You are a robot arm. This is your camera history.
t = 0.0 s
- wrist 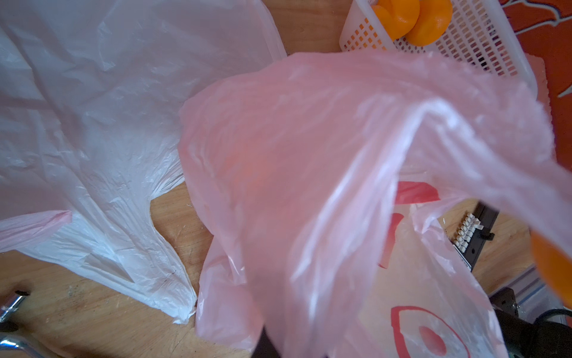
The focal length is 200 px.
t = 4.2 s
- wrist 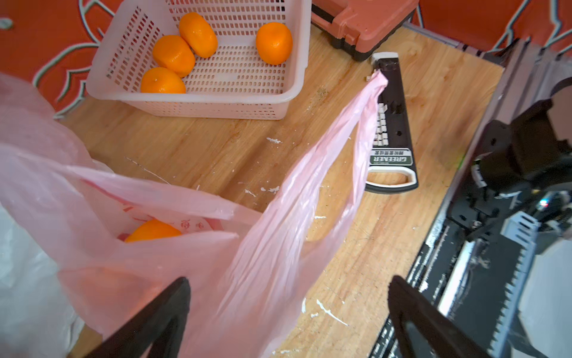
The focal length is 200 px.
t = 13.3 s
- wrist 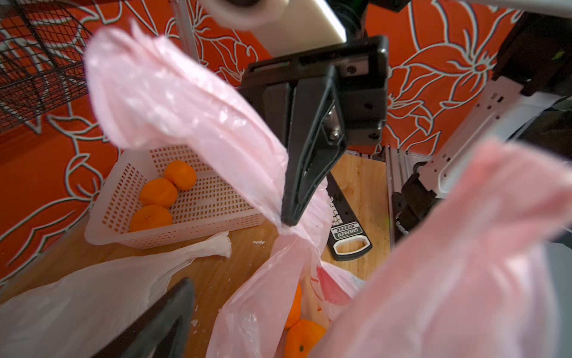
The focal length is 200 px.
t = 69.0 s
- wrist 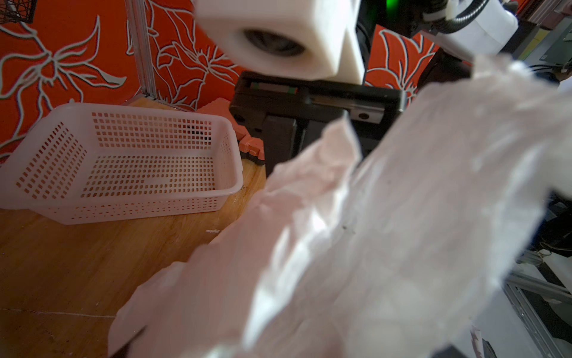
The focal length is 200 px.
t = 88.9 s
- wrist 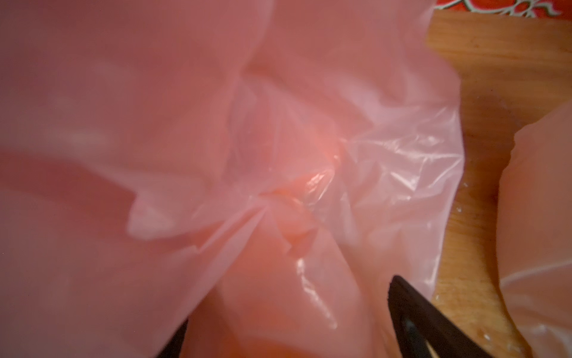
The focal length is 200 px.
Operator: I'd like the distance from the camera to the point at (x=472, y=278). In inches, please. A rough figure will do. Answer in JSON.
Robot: {"answer_in": 6}
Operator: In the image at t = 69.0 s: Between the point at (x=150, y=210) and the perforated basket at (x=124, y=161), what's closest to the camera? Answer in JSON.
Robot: {"answer": "point at (x=150, y=210)"}
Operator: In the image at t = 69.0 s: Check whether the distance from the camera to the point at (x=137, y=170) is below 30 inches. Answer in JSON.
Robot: {"answer": true}
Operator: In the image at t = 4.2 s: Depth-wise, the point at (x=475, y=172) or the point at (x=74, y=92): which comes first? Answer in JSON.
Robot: {"answer": "point at (x=475, y=172)"}
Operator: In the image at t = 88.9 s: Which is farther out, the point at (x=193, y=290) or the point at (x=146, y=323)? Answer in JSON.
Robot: {"answer": "point at (x=193, y=290)"}
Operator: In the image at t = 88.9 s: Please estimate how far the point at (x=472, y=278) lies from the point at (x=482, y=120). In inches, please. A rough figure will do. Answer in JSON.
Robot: {"answer_in": 7}
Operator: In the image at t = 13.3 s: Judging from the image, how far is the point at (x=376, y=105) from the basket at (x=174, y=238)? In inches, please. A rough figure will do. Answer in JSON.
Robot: {"answer_in": 18}
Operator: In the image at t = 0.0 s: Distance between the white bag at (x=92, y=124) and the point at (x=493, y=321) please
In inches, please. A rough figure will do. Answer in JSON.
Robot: {"answer_in": 16}
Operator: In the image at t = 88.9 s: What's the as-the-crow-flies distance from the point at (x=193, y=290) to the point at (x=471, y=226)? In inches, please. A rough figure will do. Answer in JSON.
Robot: {"answer_in": 9}
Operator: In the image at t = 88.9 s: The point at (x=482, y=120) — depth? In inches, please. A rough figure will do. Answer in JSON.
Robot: {"answer_in": 9}
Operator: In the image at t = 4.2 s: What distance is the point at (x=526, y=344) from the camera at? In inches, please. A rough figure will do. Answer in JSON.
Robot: {"answer_in": 10}
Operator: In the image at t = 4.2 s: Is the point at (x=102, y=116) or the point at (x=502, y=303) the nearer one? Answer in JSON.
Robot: {"answer": "point at (x=502, y=303)"}
